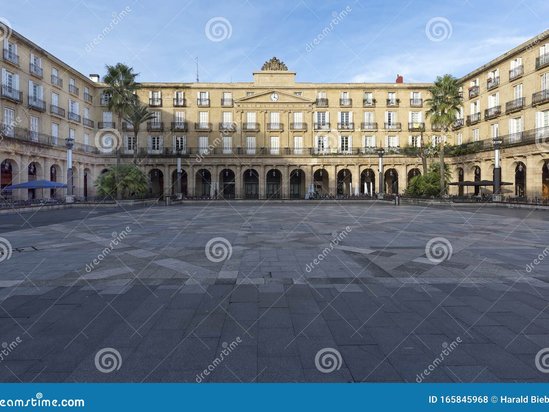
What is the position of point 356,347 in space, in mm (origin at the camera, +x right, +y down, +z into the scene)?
(890, 1525, 3432)

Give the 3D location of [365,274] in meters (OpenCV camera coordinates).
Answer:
(1.81, 1.35, 6.31)

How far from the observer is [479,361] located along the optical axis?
3.15m

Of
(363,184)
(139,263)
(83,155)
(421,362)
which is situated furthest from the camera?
(363,184)

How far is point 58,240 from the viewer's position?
10.3m

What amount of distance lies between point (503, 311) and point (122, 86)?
115ft

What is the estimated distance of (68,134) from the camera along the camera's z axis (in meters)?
36.5

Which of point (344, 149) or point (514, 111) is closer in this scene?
point (514, 111)

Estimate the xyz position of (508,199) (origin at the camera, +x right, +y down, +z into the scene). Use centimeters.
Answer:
(2101, -55, 2844)

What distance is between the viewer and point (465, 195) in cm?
3345

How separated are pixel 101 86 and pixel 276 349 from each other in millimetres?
50199

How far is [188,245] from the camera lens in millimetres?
9425

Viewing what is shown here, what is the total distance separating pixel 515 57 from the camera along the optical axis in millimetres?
31805

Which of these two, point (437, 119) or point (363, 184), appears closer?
point (437, 119)

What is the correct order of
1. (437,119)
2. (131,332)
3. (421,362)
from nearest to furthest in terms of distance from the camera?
(421,362) < (131,332) < (437,119)

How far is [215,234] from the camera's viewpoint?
1154 centimetres

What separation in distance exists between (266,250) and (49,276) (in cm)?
485

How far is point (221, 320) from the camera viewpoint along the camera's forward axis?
4.13 metres

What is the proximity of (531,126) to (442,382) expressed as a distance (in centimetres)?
3674

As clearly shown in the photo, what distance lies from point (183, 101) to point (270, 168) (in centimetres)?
1557

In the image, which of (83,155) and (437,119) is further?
(83,155)

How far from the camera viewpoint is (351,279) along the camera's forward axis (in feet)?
19.5

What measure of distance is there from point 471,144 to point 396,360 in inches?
1679
